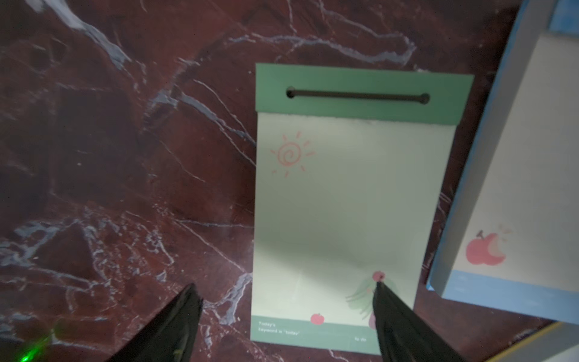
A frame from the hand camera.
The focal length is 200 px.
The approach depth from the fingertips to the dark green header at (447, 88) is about 1.3 in.
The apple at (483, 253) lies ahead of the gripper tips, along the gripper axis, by 0.7 in.
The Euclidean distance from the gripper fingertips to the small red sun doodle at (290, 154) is 2.4 in.
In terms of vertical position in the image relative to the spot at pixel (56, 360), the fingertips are further up.
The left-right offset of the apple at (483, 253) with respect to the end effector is 4.1 in right.
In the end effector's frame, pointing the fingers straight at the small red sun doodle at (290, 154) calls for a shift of 0.1 in right and 2.1 in up.
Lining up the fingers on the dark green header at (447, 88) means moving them 2.7 in right and 3.2 in up.
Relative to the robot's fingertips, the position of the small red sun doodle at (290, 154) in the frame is higher.
